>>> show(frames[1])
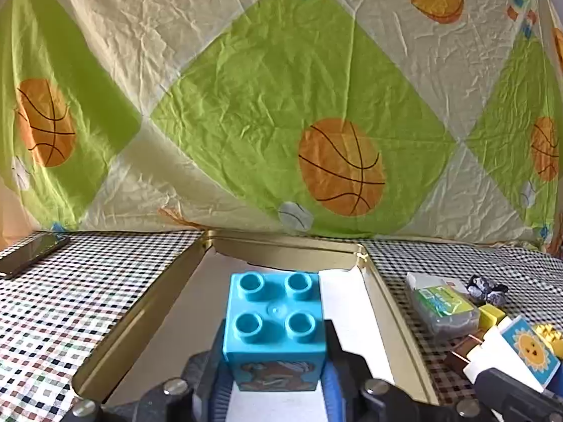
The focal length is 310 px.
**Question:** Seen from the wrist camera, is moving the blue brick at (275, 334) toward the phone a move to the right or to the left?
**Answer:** left

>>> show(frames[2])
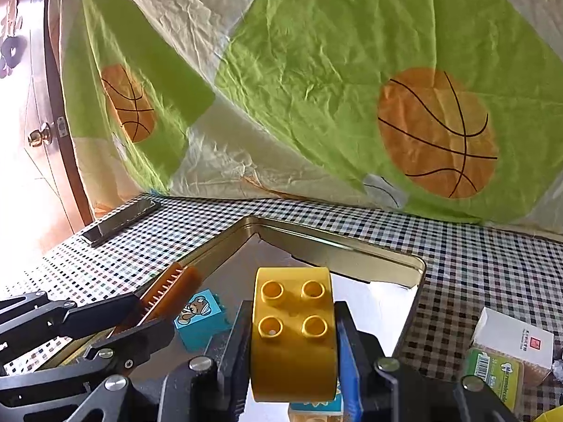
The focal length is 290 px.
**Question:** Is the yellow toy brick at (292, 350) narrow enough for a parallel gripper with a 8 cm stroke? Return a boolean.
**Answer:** true

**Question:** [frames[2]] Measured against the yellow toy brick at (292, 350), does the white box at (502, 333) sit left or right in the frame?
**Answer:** right

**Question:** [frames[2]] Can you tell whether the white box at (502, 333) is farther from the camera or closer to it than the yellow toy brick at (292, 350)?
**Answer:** farther

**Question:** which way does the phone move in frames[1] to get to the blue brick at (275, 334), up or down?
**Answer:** down

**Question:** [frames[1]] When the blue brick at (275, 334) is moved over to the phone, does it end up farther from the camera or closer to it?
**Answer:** farther

